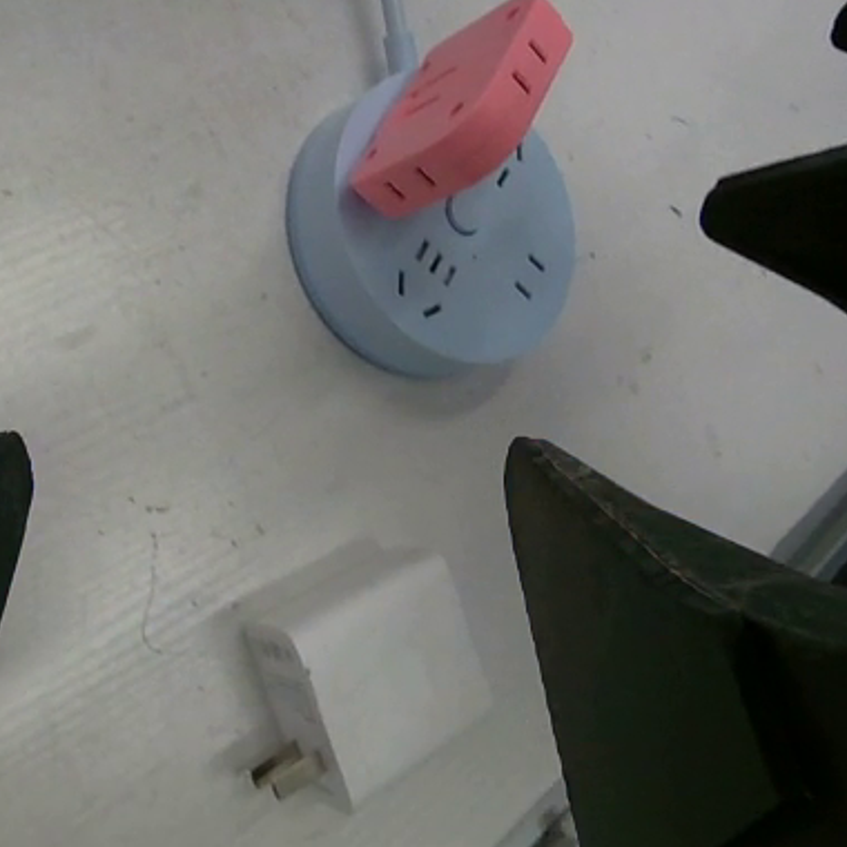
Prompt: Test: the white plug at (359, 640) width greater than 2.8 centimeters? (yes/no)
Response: Yes.

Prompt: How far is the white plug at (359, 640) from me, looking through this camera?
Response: The white plug at (359, 640) lies at roughly 24 centimeters from the camera.

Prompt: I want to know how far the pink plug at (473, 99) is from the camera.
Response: The pink plug at (473, 99) sits 22 centimeters from the camera.

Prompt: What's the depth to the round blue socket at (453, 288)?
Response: In camera coordinates, the round blue socket at (453, 288) has a depth of 28 centimeters.

